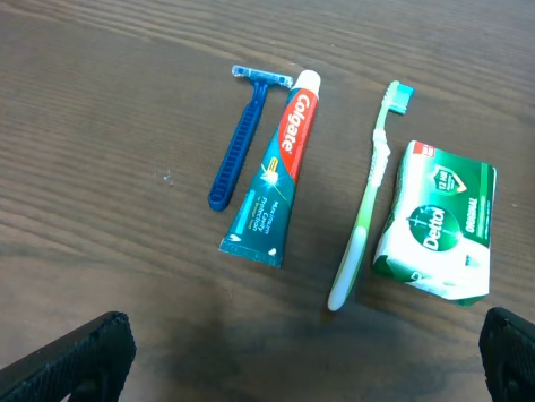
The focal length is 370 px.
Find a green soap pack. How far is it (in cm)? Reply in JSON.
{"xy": [432, 253], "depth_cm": 18.6}
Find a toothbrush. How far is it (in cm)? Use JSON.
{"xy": [399, 92], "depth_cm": 27.8}
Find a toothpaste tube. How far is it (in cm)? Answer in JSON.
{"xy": [253, 239], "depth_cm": 20.3}
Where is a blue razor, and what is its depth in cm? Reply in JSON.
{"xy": [264, 78], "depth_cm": 27.1}
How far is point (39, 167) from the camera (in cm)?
22.3
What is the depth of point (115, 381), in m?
0.088
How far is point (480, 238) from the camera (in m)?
0.192
